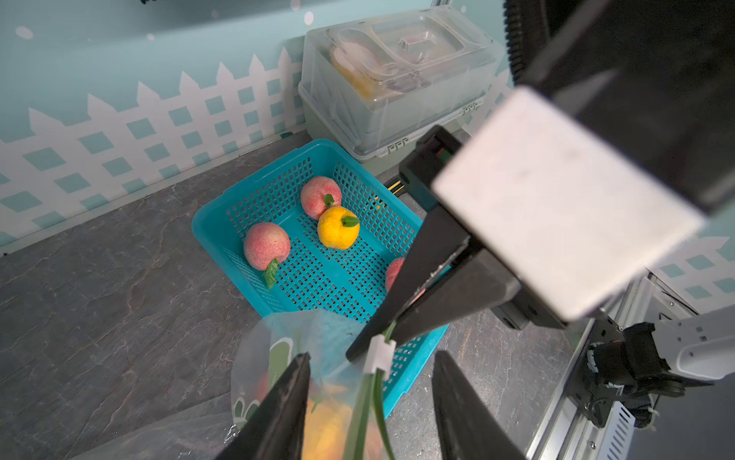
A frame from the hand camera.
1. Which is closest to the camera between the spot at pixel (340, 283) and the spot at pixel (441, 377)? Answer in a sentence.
The spot at pixel (441, 377) is closer.
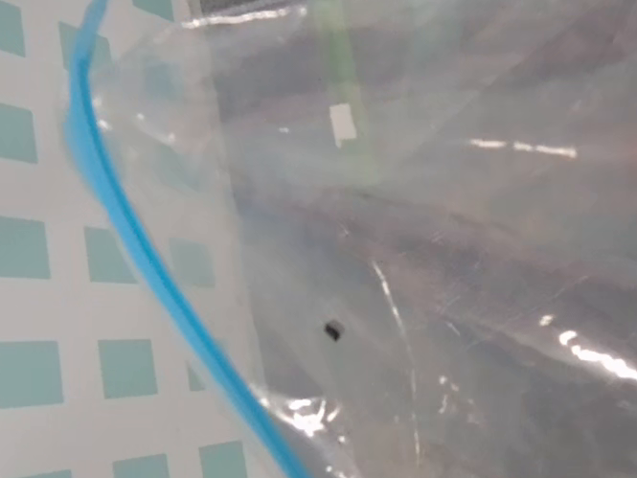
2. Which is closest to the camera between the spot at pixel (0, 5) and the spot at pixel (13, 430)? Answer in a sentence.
The spot at pixel (13, 430) is closer.
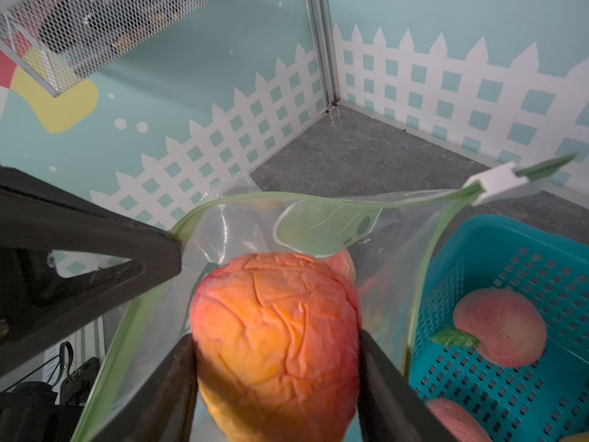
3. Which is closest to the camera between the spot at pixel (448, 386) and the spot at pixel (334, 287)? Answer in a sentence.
The spot at pixel (334, 287) is closer.
